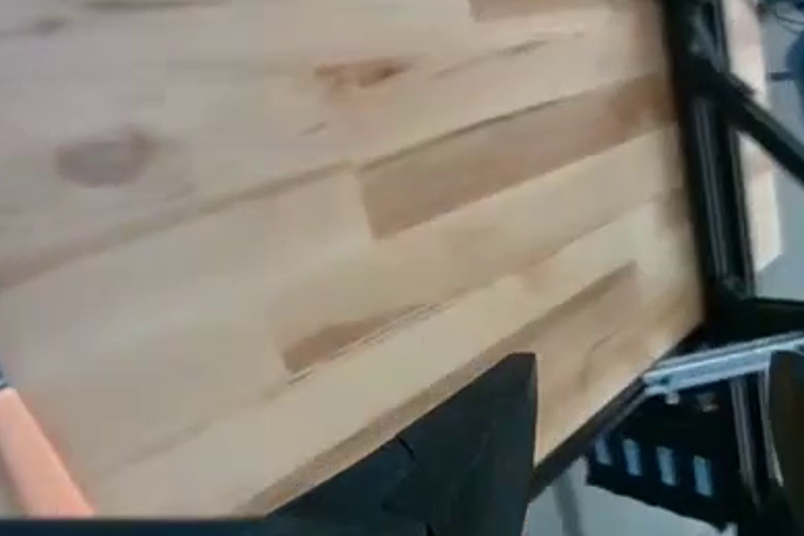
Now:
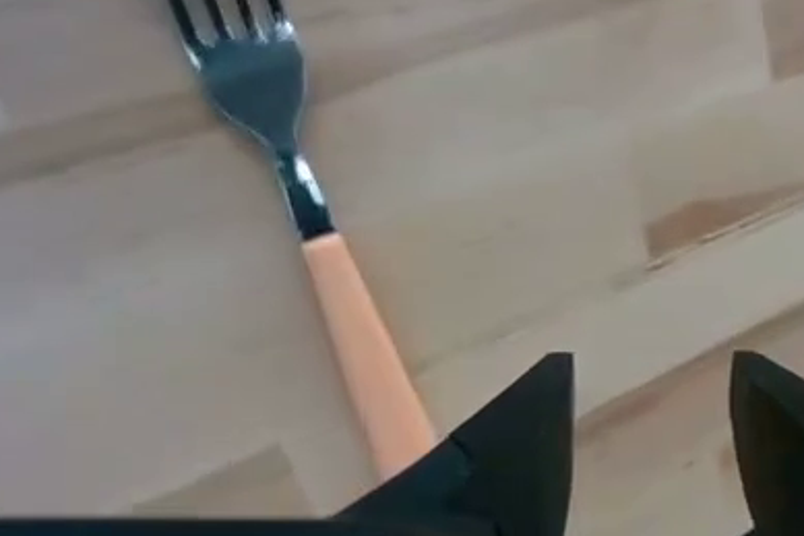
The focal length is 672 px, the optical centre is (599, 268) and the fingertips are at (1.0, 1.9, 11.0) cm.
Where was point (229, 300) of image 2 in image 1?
out of view
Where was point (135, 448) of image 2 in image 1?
out of view
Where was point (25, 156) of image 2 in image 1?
out of view
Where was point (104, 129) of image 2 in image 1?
out of view
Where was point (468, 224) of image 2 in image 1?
[130, 366]
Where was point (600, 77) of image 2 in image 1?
[234, 251]
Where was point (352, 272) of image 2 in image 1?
[26, 415]
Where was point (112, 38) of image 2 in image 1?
out of view
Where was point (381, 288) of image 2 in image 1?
[54, 425]
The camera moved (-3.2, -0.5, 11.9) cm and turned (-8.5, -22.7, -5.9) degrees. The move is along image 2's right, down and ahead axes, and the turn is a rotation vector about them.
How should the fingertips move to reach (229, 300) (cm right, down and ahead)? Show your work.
In image 1: out of view, so can't triangulate
Depth by eye ≈ 16.9 cm
Right of the camera = (x - centre x) × depth / focal length = (229 - 599) × 16.9 / 672 = -9.3 cm
Down from the camera = (y - centre y) × depth / focal length = (300 - 268) × 16.9 / 672 = 0.8 cm
Offset = (right, down, depth) - fingertips = (-9.3, 0.8, 16.9) - (1.0, 1.9, 11.0) = (-10.3, -1.1, 5.9) cm
If I closed now, would that point be between the fingertips? no
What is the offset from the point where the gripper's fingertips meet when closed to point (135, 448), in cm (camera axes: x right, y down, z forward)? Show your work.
In image 1: out of view, so can't triangulate
Depth by eye ≈ 16.6 cm
Right of the camera = (x - centre x) × depth / focal length = (135 - 599) × 16.6 / 672 = -11.5 cm
Down from the camera = (y - centre y) × depth / focal length = (448 - 268) × 16.6 / 672 = 4.4 cm
Offset = (right, down, depth) - fingertips = (-11.5, 4.4, 16.6) - (1.0, 1.9, 11.0) = (-12.5, 2.5, 5.6) cm
If I closed now, would that point be between the fingertips? no
